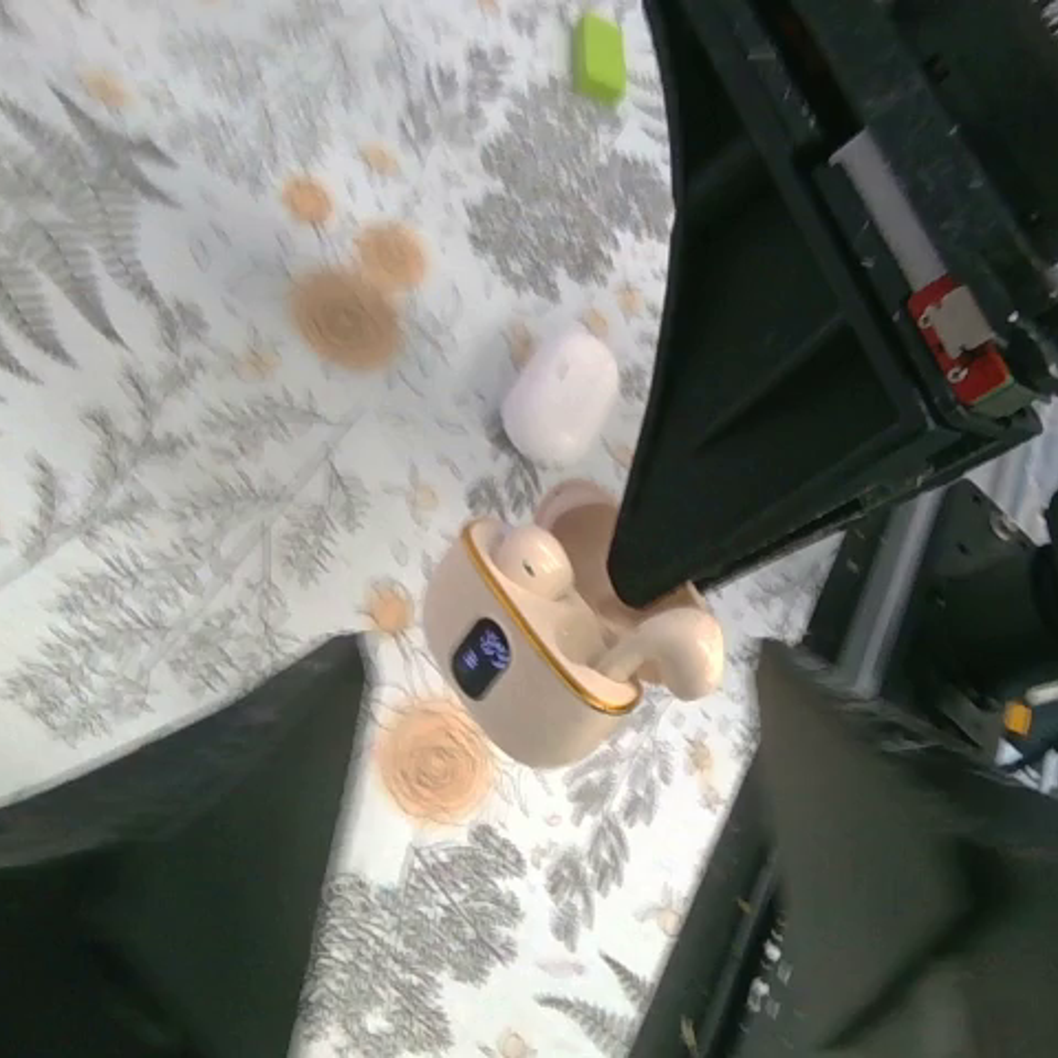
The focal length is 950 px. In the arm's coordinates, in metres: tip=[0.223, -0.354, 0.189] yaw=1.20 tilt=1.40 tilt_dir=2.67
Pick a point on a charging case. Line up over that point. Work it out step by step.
Charging case: at (514, 644)
Spot straight below the gripper: (274, 847)
Error right in the picture ≈ 0.010 m
Error up in the picture ≈ 0.017 m
Picture right, in the arm's axes = (cos(yaw), sin(yaw)) = (cos(1.20), sin(1.20)) = (0.362, 0.932)
Picture up, in the arm's axes = (-sin(yaw), cos(yaw)) = (-0.932, 0.362)
Move = error right × picture right + error up × picture up = 0.010 × (0.362, 0.932) + 0.017 × (-0.932, 0.362) = (-0.012, 0.015) m
New position = tip + move = (0.223, -0.354) + (-0.012, 0.015) = (0.211, -0.339) m
Distance to move = √((-0.012)² + 0.015²) = 0.019 m
Lined up before the move (within 0.02 m)? 0.019 < 0.02, so yes
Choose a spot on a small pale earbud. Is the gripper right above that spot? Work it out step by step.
Small pale earbud: at (677, 640)
Spot straight below the gripper: (274, 847)
Error right in the picture ≈ 0.036 m
Error up in the picture ≈ 0.016 m
Picture right, in the arm's axes = (cos(yaw), sin(yaw)) = (cos(1.20), sin(1.20)) = (0.362, 0.932)
Picture up, in the arm's axes = (-sin(yaw), cos(yaw)) = (-0.932, 0.362)
Move = error right × picture right + error up × picture up = 0.036 × (0.362, 0.932) + 0.016 × (-0.932, 0.362) = (-0.002, 0.039) m
New position = tip + move = (0.223, -0.354) + (-0.002, 0.039) = (0.221, -0.315) m
Distance to move = √((-0.002)² + 0.039²) = 0.039 m
Lined up (within 0.02 m)? 0.039 ≥ 0.02, so no
